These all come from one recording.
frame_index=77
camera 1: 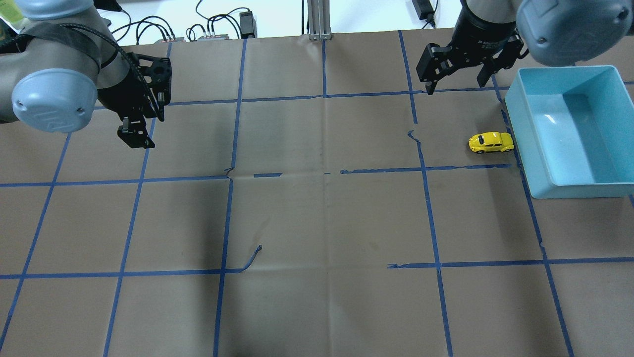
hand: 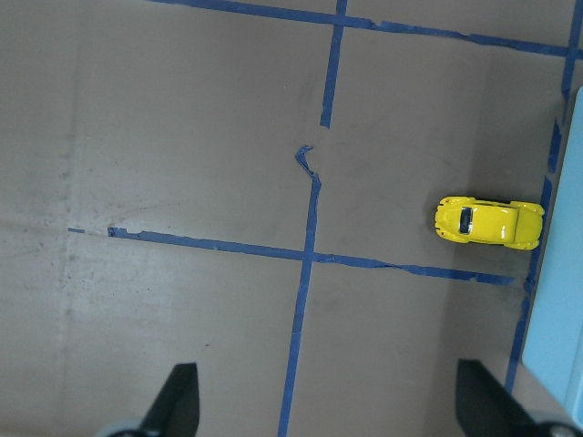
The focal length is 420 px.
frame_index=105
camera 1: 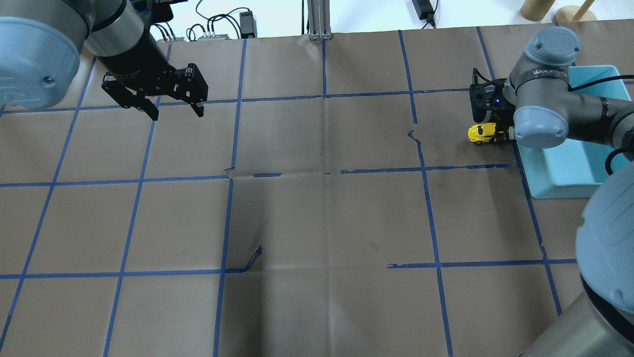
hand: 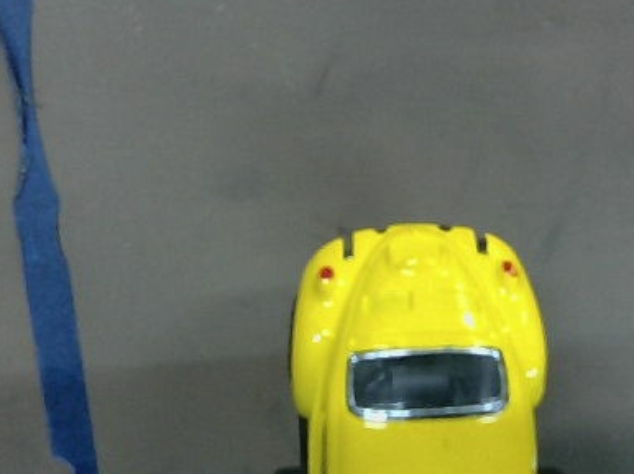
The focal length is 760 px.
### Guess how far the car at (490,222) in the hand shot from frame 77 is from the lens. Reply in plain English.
It's 40.3 cm away.

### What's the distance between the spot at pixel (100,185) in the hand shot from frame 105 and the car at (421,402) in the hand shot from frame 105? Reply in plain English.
They're about 8.7 cm apart.

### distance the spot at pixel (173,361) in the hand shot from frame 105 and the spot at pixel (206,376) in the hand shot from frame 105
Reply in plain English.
Roughly 0.8 cm.

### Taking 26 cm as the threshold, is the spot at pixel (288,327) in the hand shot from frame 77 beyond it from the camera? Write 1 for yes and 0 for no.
1

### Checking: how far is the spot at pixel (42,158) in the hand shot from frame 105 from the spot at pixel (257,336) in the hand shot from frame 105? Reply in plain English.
That's roughly 6.2 cm.

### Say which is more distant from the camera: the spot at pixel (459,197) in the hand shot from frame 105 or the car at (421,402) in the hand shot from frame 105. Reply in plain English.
The more distant is the spot at pixel (459,197) in the hand shot from frame 105.

